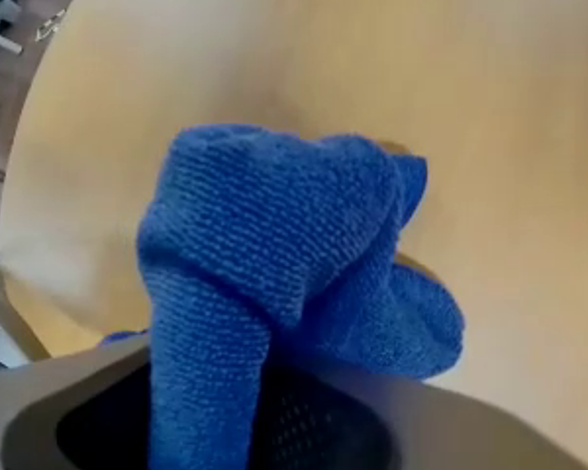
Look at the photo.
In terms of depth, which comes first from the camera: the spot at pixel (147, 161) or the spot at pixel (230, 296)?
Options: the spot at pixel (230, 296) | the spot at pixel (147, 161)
the spot at pixel (230, 296)
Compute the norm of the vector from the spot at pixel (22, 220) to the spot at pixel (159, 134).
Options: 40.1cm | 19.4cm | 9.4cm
19.4cm
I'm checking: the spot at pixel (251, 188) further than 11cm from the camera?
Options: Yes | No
No
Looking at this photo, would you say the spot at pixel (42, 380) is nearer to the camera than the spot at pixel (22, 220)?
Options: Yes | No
Yes
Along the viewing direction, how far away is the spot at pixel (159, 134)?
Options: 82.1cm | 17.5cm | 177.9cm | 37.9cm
17.5cm
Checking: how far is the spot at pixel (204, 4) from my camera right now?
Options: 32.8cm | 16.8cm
16.8cm
